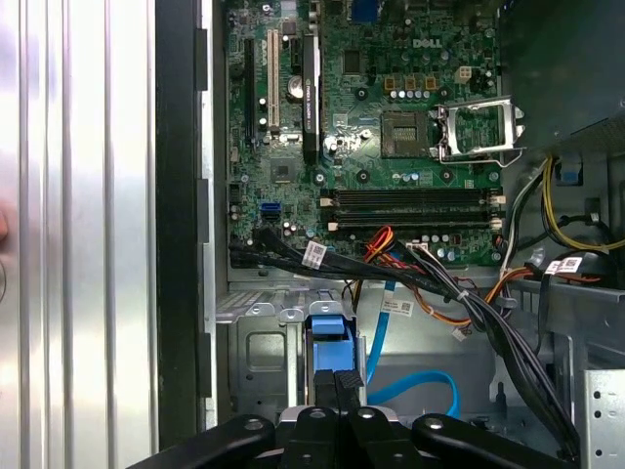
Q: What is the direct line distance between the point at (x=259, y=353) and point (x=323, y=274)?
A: About 124 millimeters.
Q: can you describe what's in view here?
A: it's a look down into an opened desktop computer, with a green motherboard at the top and bundles of black and coloured wires running across the metal case. there are bright blue cables and a blue plastic piece lower down, near the black gripper. a ridged silvery metal surface runs along the left side.
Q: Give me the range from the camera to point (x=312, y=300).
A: About 225 millimeters.
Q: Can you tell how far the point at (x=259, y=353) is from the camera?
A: About 356 millimeters.
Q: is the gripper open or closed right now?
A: it looks closed, with its black fingertips together.
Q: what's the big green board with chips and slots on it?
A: a computer motherboard
